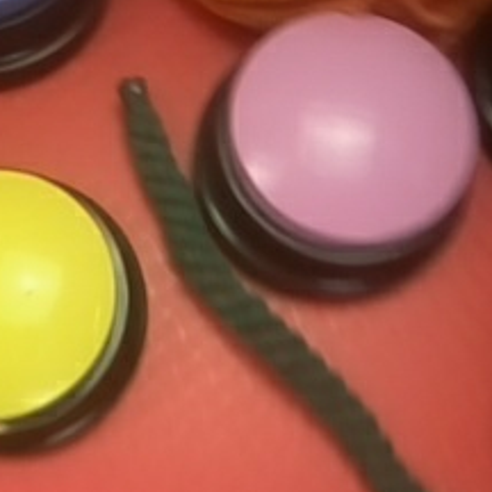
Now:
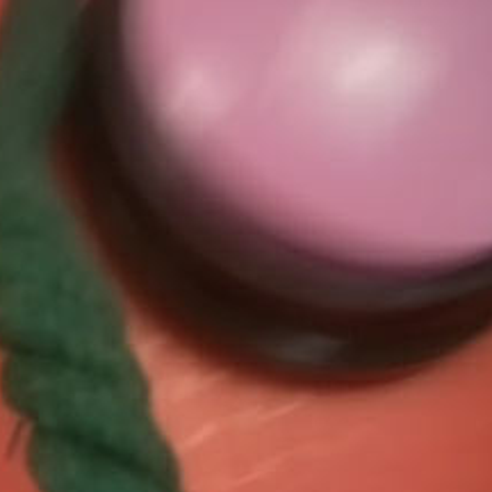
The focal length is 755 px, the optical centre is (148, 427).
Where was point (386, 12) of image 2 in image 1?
[343, 116]
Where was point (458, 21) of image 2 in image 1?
[380, 107]
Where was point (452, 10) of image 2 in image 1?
[375, 102]
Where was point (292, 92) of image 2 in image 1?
[311, 173]
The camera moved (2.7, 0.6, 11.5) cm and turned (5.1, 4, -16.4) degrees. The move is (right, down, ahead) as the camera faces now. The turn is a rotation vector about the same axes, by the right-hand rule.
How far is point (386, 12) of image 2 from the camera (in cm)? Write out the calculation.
Match in image 1: (343, 116)
Lens distortion: too large to triangulate
Depth ≈ 9.9 cm
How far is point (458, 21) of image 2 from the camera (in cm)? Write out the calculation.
Match in image 1: (380, 107)
Lens distortion: too large to triangulate
Depth ≈ 10.1 cm
